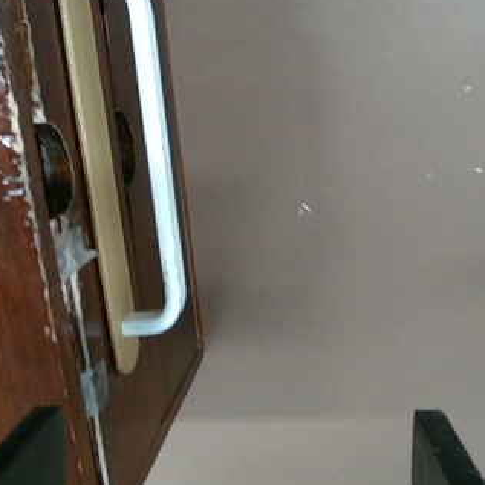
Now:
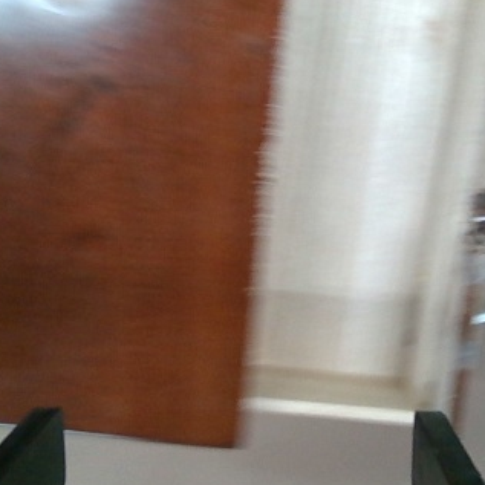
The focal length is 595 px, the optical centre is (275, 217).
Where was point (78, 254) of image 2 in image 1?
out of view
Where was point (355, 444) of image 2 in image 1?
out of view
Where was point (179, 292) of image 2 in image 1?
out of view
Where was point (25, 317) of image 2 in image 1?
out of view
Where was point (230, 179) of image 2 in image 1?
out of view
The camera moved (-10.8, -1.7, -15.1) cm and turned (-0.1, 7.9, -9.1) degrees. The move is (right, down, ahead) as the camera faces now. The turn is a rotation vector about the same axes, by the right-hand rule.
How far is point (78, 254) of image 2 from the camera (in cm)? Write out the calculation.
Match in image 1: out of view, so can't triangulate
Estimated depth ≈ 35.8 cm
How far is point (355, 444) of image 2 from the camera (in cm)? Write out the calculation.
Match in image 1: out of view, so can't triangulate
Estimated depth ≈ 62.3 cm
